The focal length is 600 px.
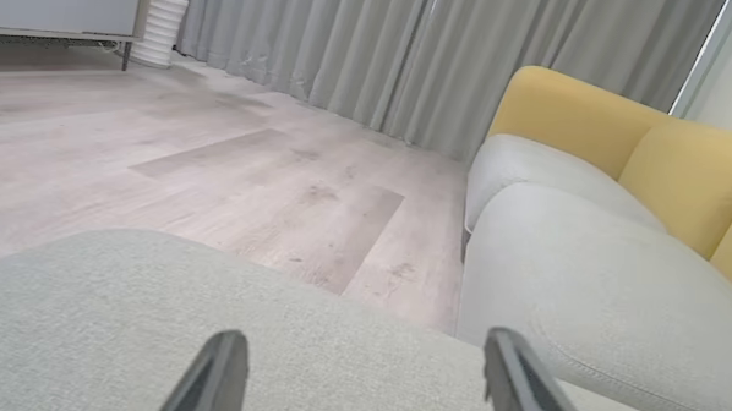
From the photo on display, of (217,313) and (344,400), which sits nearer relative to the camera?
(344,400)

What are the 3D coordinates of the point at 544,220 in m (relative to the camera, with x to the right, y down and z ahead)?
(0.366, 0.033, 1.239)

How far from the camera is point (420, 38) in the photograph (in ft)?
12.45

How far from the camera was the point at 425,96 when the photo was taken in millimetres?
3847

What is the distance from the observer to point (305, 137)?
9.735ft

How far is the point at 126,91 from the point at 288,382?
8.303 feet

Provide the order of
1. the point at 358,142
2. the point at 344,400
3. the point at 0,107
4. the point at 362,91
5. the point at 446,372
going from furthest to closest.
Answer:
1. the point at 362,91
2. the point at 358,142
3. the point at 0,107
4. the point at 446,372
5. the point at 344,400

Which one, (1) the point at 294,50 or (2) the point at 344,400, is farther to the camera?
(1) the point at 294,50

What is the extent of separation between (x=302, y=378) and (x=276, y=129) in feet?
8.52

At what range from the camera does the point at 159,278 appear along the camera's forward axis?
44.5cm

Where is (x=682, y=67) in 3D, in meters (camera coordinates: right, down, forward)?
(1.825, -0.785, 3.582)

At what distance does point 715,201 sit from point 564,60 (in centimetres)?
212.8

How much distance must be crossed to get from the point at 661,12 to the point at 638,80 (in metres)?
0.37

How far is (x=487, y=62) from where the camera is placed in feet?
12.31

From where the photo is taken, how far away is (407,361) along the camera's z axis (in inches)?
17.04

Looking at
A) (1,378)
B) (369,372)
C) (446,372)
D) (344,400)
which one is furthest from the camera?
(446,372)

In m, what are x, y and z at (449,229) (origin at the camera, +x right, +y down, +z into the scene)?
(0.321, 0.094, 2.296)

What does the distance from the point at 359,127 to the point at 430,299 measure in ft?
7.66

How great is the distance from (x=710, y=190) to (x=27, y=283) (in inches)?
74.07

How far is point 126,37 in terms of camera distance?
2.88 meters

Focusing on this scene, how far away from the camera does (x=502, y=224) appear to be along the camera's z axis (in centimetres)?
133.6

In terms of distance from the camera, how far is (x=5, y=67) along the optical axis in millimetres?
2322

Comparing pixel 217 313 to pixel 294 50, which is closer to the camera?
pixel 217 313
